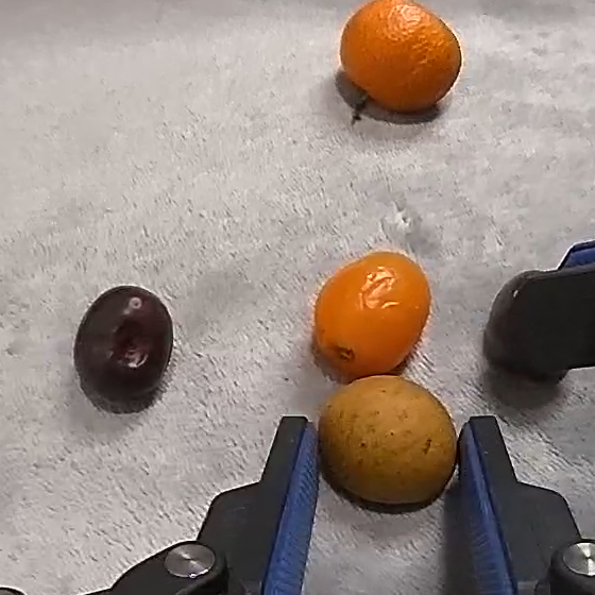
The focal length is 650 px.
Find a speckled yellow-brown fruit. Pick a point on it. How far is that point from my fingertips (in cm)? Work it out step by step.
Where the fingertips would meet: at (387, 437), depth ≈ 13.1 cm
Speckled yellow-brown fruit: at (387, 437), depth ≈ 11.5 cm
Forward = object depth - fingertip depth = 11.5 - 13.1 = -1.6 cm
Right of the fingertips ≈ 0.0 cm
Down from the fingertips ≈ -0.4 cm
Distance = sqrt(forward^2 + right^2 + down^2) = sqrt((-1.6)^2 + 0.0^2 + (-0.4)^2) = 1.6 cm
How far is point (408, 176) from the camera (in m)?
0.182
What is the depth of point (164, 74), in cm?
19.5
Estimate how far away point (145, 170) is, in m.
0.168
